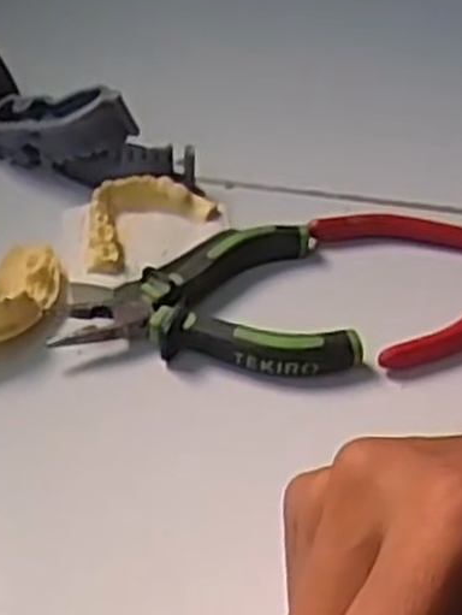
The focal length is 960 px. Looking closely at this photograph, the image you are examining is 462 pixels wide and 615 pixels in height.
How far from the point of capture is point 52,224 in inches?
16.89

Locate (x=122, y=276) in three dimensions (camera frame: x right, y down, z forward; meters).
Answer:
(-0.043, -0.012, 0.389)

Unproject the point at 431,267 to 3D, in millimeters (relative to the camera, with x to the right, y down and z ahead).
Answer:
(88, -17, 421)

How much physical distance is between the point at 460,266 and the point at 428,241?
1.8cm

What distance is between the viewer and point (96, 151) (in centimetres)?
43.9

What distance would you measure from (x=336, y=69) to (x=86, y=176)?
2.548ft

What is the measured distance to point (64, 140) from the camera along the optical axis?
0.436 metres

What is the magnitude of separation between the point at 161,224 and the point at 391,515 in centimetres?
22.3

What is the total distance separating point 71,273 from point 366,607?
22.8cm

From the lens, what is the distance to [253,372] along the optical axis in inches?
14.35

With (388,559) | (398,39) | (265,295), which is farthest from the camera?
(398,39)

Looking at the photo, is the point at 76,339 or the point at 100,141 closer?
the point at 76,339

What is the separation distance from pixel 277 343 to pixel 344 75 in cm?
88.1

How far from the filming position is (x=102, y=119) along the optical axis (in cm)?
43.1

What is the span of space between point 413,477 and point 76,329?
185mm

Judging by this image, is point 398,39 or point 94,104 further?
point 398,39

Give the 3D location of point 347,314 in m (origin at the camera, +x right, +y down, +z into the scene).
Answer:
(0.051, 0.003, 0.420)

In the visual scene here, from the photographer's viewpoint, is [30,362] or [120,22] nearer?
[30,362]

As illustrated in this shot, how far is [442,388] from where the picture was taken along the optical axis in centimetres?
36.9

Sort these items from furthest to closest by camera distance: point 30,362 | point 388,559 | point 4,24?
point 4,24 → point 30,362 → point 388,559

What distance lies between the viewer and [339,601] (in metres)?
0.226

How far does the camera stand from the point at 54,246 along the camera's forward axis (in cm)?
41.4

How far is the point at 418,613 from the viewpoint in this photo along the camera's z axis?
19.8 cm
